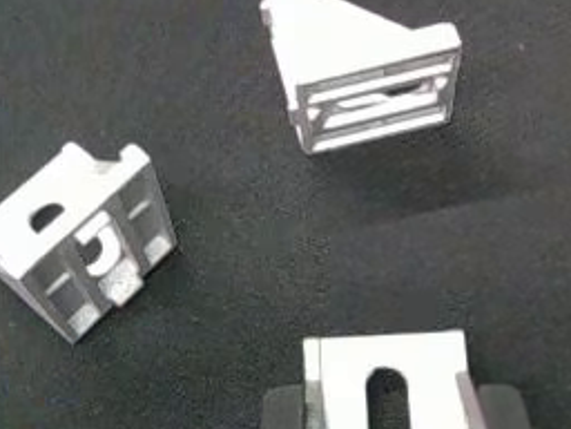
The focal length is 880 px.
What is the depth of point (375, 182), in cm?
22.2
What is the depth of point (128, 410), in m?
0.193
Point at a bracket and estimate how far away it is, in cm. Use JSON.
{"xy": [74, 240], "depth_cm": 17.2}
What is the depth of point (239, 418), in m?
0.191
